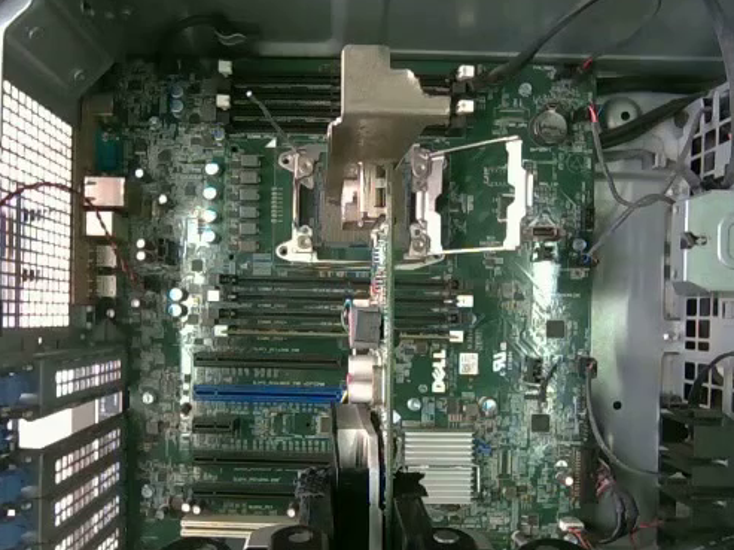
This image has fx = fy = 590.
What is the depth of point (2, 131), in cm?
23.2
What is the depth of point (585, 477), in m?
0.359
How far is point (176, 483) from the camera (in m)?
0.365
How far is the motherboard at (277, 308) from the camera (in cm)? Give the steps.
Physical size ~ 29.5 cm
Opposite edges: (109, 308), (588, 308)
Size in pixels = 588 - 109 = 479 px
Depth = focal length * physical size / size in pixels = 590 * 29.5 / 479 = 36.3 cm
